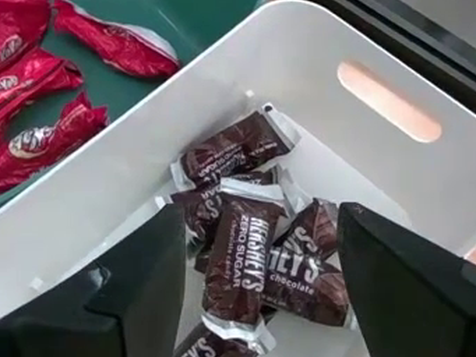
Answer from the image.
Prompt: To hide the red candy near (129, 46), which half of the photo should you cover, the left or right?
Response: left

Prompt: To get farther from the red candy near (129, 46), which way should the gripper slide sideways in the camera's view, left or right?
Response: right

